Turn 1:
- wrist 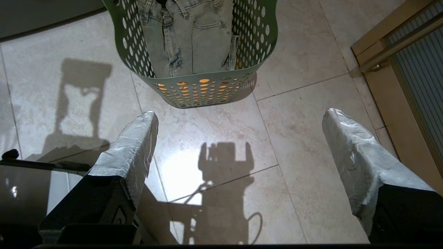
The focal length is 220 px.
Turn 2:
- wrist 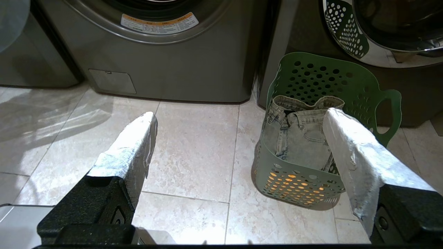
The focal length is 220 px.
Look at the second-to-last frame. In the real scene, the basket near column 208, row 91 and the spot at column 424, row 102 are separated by 22.9 in, point to point.
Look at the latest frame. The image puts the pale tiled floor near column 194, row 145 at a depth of 33.7 in.
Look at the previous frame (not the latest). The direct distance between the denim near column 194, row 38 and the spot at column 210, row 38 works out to 1.7 in.
